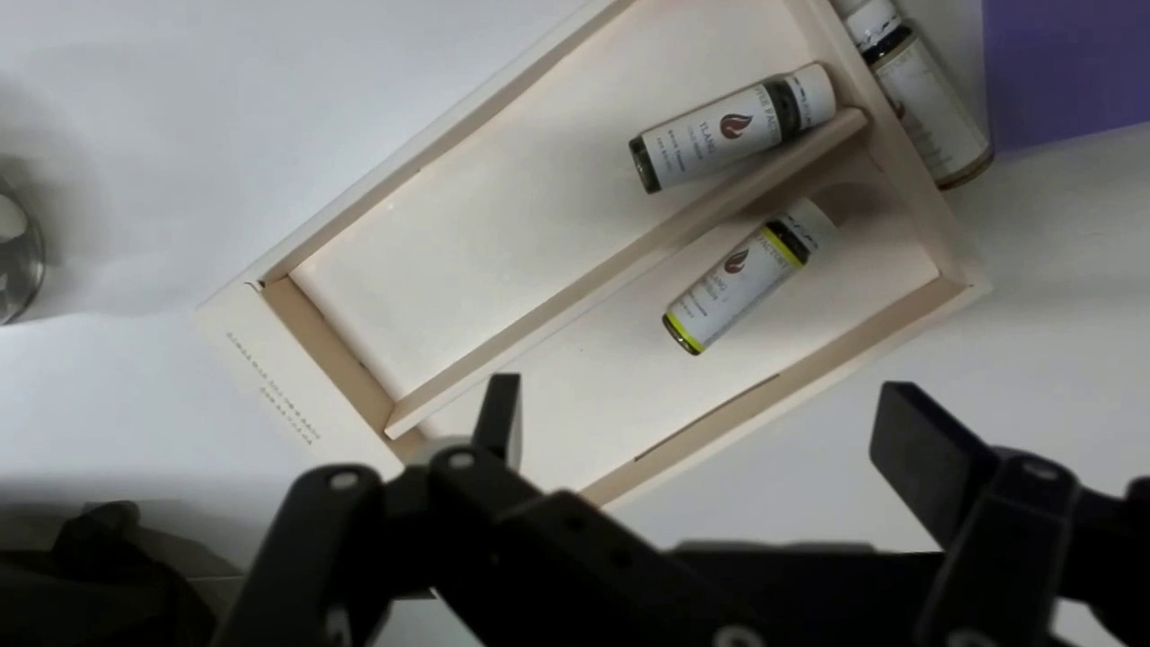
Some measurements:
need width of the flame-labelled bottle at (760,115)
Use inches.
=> about 0.9in
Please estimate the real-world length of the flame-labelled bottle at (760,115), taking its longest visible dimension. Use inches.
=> about 3.1in
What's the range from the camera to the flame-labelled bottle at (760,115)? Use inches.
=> about 9.7in
